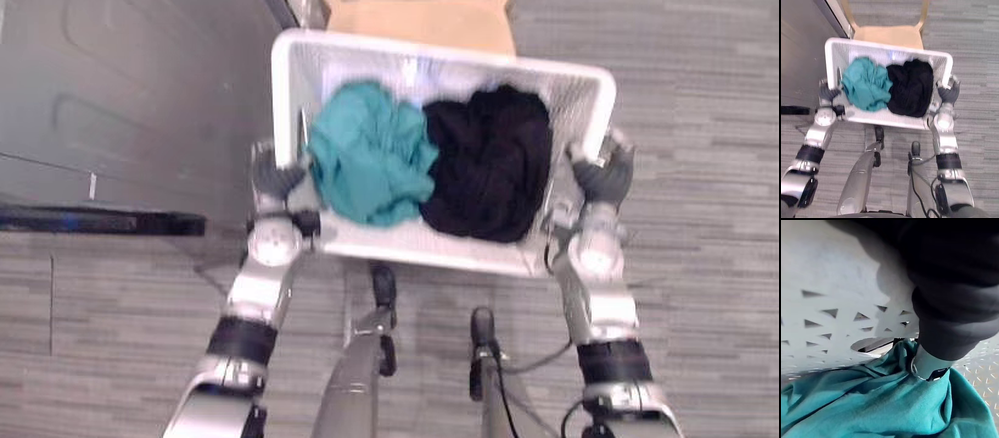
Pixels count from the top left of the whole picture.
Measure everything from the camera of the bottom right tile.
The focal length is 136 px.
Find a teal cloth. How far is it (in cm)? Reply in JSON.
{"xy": [875, 405], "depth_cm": 9.2}
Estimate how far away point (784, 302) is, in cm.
6.1
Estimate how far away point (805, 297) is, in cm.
6.1
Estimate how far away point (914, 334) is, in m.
0.10
